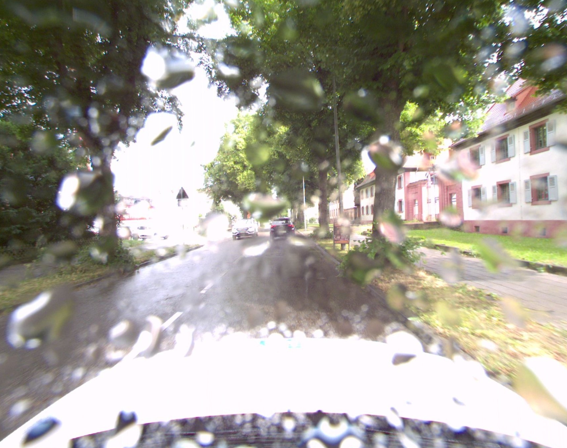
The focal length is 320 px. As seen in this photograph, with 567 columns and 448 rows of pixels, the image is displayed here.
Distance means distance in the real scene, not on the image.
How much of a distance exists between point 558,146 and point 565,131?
819 mm

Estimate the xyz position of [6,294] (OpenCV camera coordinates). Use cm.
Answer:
(-583, 146, 679)

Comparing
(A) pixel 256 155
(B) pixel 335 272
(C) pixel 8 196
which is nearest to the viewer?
(B) pixel 335 272

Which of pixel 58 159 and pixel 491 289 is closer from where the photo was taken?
pixel 491 289

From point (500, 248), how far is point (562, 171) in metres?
9.43

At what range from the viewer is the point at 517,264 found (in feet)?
27.1

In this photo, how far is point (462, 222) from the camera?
2675cm

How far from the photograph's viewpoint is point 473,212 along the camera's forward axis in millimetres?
25447

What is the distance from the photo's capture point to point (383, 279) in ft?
22.4

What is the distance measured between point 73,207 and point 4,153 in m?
3.75

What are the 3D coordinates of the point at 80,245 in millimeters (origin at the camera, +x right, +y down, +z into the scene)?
(-11239, 1148, 17829)

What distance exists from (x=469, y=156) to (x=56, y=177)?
27.9 meters

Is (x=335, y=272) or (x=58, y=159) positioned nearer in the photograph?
(x=335, y=272)

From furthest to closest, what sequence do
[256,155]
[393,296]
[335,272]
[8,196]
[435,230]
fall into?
1. [256,155]
2. [435,230]
3. [8,196]
4. [335,272]
5. [393,296]

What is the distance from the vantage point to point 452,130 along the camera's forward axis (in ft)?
34.7

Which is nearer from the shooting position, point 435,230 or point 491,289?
point 491,289

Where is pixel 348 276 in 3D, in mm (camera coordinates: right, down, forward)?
(1669, 1311, 8261)

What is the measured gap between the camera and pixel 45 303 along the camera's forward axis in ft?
22.2

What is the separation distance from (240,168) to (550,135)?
31728mm

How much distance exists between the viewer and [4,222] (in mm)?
13562

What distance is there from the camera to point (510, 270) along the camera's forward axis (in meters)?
7.53

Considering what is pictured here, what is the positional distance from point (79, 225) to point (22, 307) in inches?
459

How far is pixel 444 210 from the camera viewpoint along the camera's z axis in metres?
30.2
